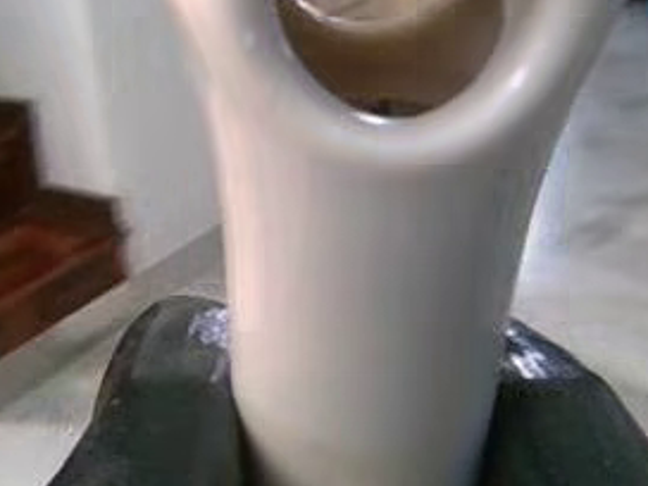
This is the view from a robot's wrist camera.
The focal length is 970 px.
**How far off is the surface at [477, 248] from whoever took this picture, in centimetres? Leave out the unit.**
6.5

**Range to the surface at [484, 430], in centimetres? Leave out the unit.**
7.6

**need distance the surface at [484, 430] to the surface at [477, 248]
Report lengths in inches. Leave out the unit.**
0.7

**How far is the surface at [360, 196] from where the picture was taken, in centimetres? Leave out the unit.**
6.1

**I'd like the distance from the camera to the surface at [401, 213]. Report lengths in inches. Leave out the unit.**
2.4

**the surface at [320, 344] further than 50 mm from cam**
Yes

